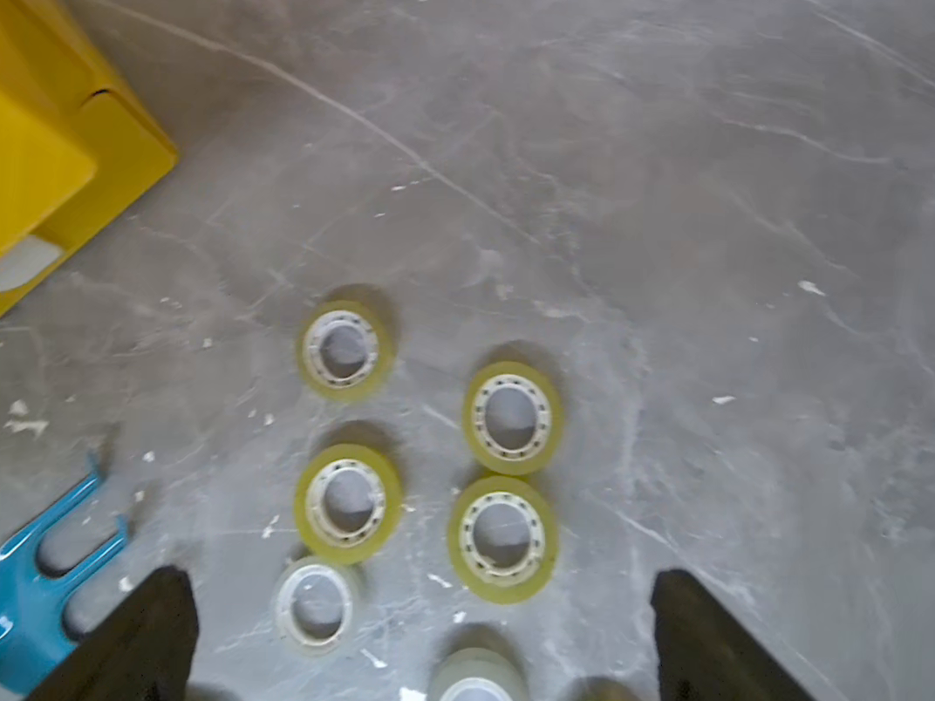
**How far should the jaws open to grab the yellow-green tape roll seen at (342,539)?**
About 0.049 meters.

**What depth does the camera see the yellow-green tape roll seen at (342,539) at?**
0.269 meters or so.

